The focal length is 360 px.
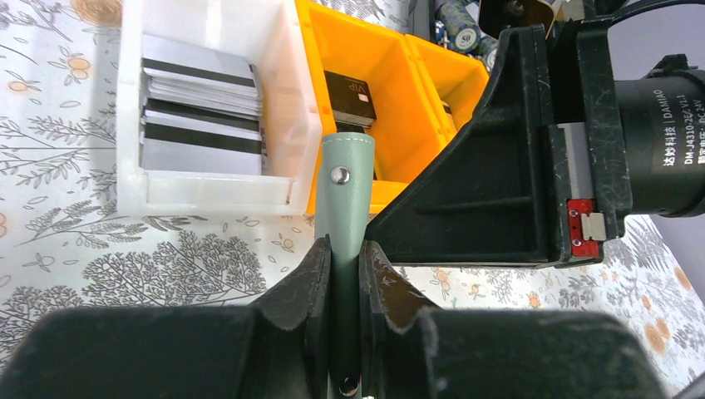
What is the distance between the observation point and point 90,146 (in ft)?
0.80

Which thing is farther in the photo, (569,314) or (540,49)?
(540,49)

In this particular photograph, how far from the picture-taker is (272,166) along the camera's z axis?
0.29 m

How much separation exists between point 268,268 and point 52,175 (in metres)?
0.15

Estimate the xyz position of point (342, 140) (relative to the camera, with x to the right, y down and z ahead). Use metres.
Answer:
(-0.004, -0.022, 0.127)

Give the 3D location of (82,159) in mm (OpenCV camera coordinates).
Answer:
(-182, -30, 237)

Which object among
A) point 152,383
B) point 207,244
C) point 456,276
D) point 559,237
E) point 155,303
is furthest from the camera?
point 456,276

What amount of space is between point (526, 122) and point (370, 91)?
272mm

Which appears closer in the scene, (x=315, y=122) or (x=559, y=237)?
(x=559, y=237)

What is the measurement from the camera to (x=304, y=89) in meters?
0.26

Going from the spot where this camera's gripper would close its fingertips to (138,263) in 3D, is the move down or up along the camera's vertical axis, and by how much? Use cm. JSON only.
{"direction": "down", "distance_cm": 2.0}

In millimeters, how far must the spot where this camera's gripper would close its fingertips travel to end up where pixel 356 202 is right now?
31

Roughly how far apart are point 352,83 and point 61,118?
0.25 m

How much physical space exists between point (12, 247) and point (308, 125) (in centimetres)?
18.5

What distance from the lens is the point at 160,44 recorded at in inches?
11.36

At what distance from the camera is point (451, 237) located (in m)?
0.15

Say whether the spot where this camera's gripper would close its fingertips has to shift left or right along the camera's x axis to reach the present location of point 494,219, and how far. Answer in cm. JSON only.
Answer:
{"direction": "right", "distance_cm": 6.1}

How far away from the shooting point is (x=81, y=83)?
260 millimetres

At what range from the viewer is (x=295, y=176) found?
0.26 m

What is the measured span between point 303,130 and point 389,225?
120 mm

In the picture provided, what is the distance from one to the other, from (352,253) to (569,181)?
0.08 metres

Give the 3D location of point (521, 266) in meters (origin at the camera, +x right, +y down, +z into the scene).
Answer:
(0.065, 0.024, 0.138)

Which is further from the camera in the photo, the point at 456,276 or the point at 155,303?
the point at 456,276

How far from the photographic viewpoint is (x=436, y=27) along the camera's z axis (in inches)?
17.90

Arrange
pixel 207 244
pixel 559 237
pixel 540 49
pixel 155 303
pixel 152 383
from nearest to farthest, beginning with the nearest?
1. pixel 152 383
2. pixel 559 237
3. pixel 540 49
4. pixel 155 303
5. pixel 207 244

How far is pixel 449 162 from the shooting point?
159 mm

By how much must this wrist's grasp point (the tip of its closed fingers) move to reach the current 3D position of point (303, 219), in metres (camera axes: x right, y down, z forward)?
(-0.040, -0.006, 0.151)
